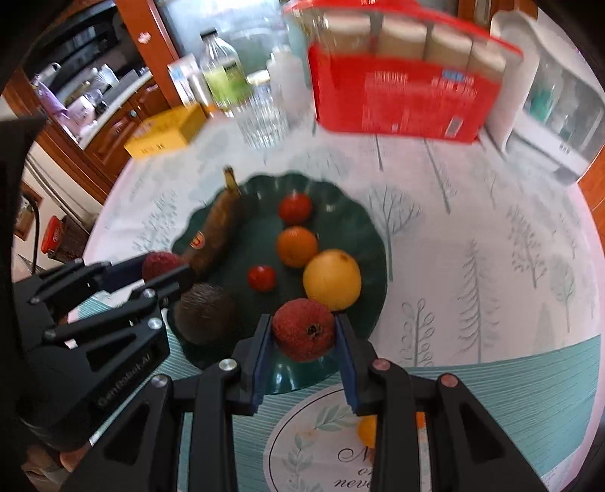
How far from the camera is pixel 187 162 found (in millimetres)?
346

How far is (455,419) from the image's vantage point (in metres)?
0.046

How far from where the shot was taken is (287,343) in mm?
103

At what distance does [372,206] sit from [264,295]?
0.160 m

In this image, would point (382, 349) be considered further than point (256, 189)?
No

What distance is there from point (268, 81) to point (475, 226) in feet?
1.316

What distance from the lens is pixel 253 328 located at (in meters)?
0.220

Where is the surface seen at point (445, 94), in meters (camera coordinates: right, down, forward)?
(0.189, -0.221, 0.204)

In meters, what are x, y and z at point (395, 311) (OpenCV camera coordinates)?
(0.091, 0.051, 0.214)

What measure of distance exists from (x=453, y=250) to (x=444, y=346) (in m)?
0.109

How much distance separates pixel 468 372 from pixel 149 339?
0.886 feet

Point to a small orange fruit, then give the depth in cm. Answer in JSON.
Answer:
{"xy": [367, 429], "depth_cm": 15.6}

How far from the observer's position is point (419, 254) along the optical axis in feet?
0.763

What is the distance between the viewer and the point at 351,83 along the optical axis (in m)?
0.221

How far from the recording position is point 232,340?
0.203 m

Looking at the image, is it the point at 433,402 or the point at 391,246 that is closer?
the point at 433,402

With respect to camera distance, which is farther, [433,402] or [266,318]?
[266,318]

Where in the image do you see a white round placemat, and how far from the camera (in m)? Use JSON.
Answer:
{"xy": [313, 435], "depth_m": 0.177}

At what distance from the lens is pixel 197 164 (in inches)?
13.32
